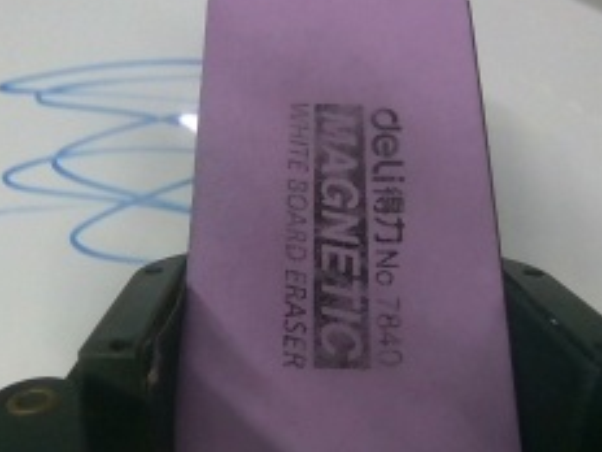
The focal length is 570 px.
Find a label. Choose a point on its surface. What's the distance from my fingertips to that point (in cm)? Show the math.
Where the fingertips would meet: at (323, 313), depth ≈ 11.2 cm
Label: at (346, 164), depth ≈ 9.0 cm
Forward = object depth − fingertip depth = 9.0 − 11.2 = -2.2 cm
Right of the fingertips ≈ 0.2 cm
Down from the fingertips ≈ -2.5 cm
Total distance = √(forward² + right² + down²) = √((-2.2)² + 0.2² + (-2.5)²) = 3.3 cm
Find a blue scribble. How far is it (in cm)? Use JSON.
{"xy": [120, 92], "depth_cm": 16.2}
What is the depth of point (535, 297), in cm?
8.1
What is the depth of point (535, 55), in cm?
15.7
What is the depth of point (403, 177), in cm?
8.9
